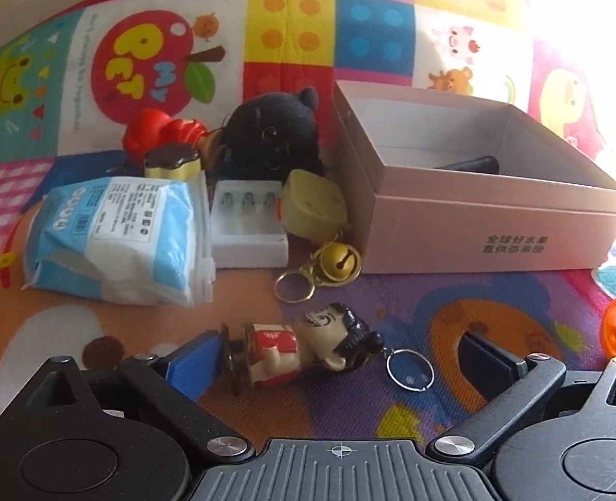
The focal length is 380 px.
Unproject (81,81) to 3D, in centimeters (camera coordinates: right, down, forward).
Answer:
(-24.0, -17.2, 32.4)

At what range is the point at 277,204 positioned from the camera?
9.64 inches

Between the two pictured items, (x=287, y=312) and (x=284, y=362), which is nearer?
(x=284, y=362)

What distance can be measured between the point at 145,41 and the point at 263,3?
0.436 ft

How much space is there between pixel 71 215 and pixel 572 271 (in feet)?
1.063

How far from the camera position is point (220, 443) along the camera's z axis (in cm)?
6.4

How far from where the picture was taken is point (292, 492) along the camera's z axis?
50mm

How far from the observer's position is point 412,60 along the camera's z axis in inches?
15.88

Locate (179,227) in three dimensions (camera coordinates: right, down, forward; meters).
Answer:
(-0.066, -0.011, 0.191)

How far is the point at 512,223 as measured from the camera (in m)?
0.204

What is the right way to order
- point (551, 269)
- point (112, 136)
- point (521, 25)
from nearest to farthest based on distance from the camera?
point (551, 269) → point (112, 136) → point (521, 25)

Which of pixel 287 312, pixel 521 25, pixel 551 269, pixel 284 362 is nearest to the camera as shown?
pixel 284 362

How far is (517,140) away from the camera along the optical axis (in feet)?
1.109

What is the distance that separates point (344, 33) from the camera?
379mm

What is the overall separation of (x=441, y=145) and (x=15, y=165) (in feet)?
1.482

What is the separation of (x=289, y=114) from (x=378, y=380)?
0.181 m

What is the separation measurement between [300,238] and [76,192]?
140mm

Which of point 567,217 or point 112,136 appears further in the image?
point 112,136

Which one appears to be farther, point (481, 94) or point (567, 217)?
point (481, 94)

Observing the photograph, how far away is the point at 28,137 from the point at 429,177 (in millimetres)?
387

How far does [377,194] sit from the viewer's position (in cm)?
19.2

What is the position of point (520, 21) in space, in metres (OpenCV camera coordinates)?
(0.298, -0.329, 0.418)

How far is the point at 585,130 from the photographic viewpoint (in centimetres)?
50.1
